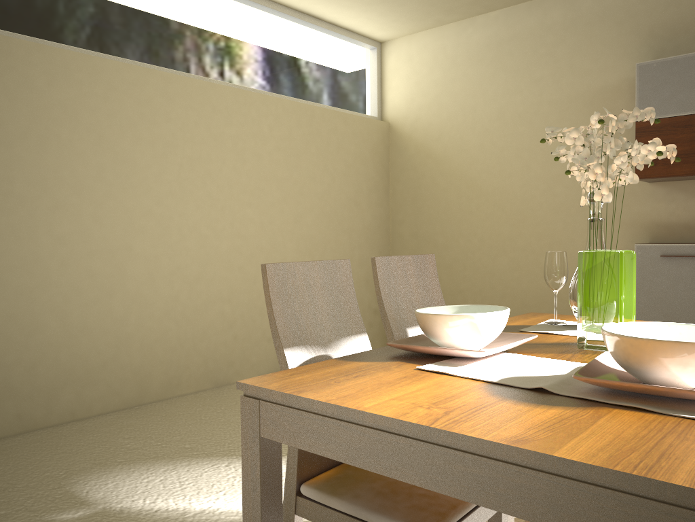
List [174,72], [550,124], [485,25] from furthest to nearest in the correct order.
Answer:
1. [485,25]
2. [550,124]
3. [174,72]

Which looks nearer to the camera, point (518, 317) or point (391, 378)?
point (391, 378)

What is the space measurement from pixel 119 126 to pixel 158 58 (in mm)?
645

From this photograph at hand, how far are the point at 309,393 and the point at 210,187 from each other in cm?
341

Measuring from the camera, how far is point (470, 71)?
5294 millimetres

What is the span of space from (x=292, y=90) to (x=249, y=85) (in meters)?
0.47

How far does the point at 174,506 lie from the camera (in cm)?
244

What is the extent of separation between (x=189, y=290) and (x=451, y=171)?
8.55 feet

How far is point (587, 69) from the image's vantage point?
464 cm

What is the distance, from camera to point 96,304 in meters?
3.70

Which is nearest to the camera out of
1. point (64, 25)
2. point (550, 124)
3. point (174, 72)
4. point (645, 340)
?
point (645, 340)

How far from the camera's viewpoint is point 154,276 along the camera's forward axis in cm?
399

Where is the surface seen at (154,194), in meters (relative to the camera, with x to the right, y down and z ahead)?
(-1.28, -0.44, 3.98)

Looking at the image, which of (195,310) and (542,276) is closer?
(195,310)

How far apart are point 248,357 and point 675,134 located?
11.1 ft

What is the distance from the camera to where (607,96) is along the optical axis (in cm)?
455

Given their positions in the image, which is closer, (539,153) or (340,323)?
(340,323)

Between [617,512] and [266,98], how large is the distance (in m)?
4.37

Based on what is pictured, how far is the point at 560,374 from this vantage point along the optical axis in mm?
1232

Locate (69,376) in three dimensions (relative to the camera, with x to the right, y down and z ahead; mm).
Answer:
(-1654, 685, 3582)

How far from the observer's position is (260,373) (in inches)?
185

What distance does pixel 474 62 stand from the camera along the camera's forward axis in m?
5.27

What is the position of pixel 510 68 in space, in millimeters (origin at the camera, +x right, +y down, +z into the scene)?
(1370, -1615, 5051)
